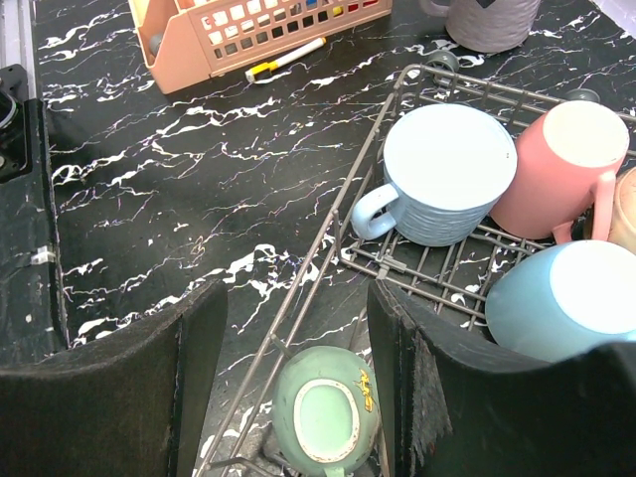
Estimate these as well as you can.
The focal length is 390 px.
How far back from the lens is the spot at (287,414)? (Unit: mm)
It's about 254 millimeters away.
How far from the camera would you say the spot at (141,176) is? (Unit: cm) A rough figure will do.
44 centimeters from the camera.
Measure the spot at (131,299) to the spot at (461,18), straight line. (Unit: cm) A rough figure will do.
Straight line: 48 centimeters.
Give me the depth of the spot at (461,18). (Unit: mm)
Maybe 454 millimeters.
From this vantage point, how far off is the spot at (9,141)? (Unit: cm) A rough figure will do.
Roughly 48 centimeters.
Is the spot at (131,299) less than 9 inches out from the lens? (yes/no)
No
